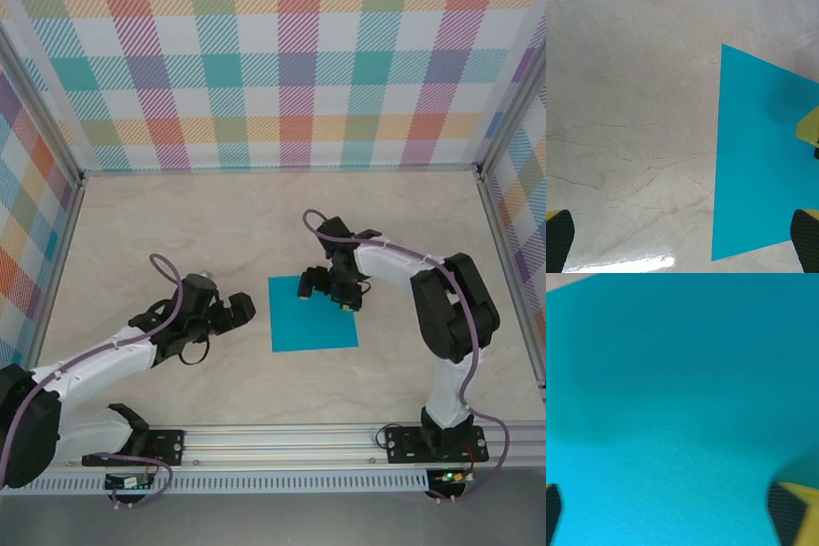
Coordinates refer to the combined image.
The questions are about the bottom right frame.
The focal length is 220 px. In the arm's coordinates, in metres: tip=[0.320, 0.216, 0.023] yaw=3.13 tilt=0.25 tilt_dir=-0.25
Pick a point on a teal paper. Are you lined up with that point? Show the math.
Teal paper: pixel (669, 386)
Spot straight below the gripper: (670, 475)
Gap right in the image ≈ 0.000 m
Gap up in the image ≈ 0.043 m
Image right, in the arm's axes = (cos(yaw), sin(yaw)) = (cos(3.13), sin(3.13)) = (-1.000, 0.012)
Image up, in the arm's axes = (-sin(yaw), cos(yaw)) = (-0.012, -1.000)
Move = gap right · image right + gap up · image up = 0.000 · (-1.000, 0.012) + 0.043 · (-0.012, -1.000) = (-0.001, -0.043) m
New position = tip + move = (0.320, 0.216) + (-0.001, -0.043) = (0.319, 0.173) m
Distance to move = √((-0.001)² + (-0.043)²) = 0.043 m
Lined up (within 0.02 m)? 0.043 ≥ 0.02, so no
